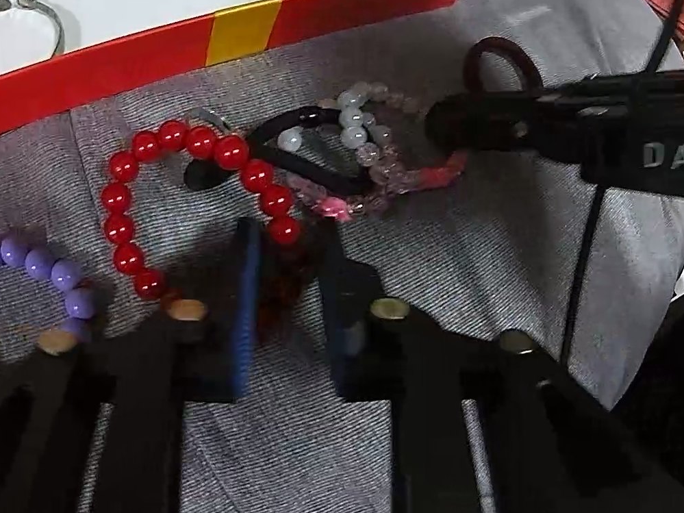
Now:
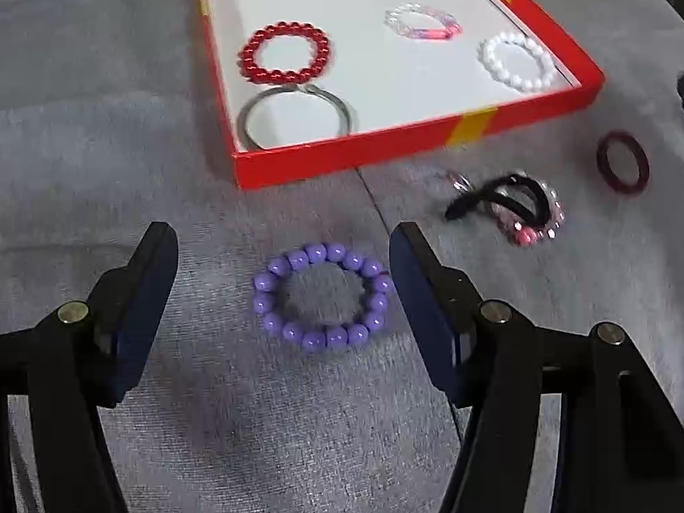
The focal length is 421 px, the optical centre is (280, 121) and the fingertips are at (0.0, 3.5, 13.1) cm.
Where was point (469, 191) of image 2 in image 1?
[234, 136]
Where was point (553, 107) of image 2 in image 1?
[388, 2]
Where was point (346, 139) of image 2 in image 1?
[44, 65]
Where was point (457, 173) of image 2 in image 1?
[220, 109]
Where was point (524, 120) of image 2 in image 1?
[339, 22]
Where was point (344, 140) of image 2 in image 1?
[40, 66]
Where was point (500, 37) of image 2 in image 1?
out of view
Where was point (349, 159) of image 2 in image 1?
[54, 98]
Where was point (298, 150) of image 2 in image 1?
out of view
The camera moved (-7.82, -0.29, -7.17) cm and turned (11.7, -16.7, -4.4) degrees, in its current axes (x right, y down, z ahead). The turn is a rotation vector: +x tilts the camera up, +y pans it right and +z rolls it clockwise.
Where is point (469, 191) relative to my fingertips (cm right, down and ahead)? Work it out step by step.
Same point in image 1: (234, 136)
Lens distortion: too large to triangulate
Estimated depth ~ 21.1 cm
Right of the camera ~ 10.3 cm
Down from the camera ~ 3.8 cm
From the fingertips = (right, down, depth) - fingertips = (10.3, 3.8, 21.1) - (0.0, 3.5, 13.1) = (10.3, 0.3, 8.0) cm
Between the fingers? no
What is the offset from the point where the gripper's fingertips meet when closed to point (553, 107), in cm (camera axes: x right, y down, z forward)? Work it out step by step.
Same point in image 1: (388, 2)
Lens distortion: too large to triangulate
Estimated depth ~ 23.8 cm
Right of the camera ~ 18.2 cm
Down from the camera ~ -0.9 cm
From the fingertips = (right, down, depth) - fingertips = (18.2, -0.9, 23.8) - (0.0, 3.5, 13.1) = (18.2, -4.4, 10.7) cm
Between the fingers? no
